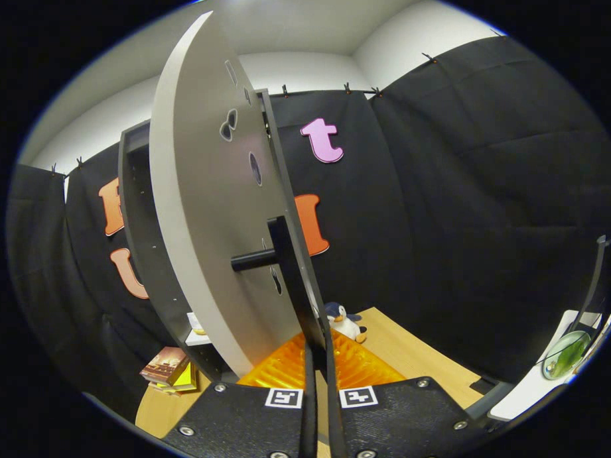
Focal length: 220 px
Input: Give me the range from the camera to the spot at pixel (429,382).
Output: Looks like 50 millimeters.
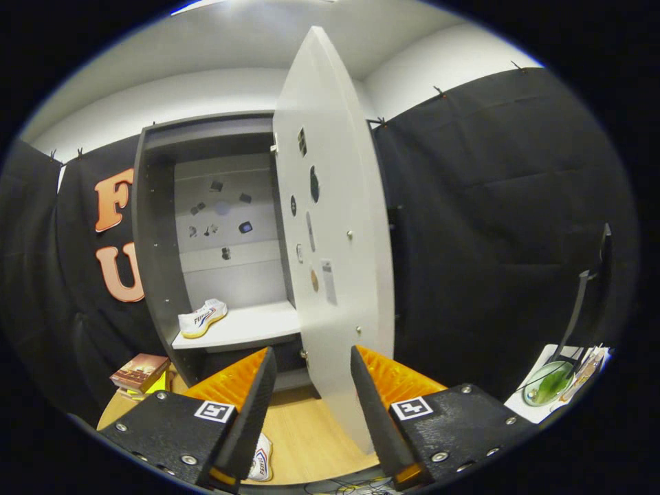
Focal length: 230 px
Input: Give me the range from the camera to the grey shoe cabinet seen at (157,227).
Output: Looks like 439 millimeters.
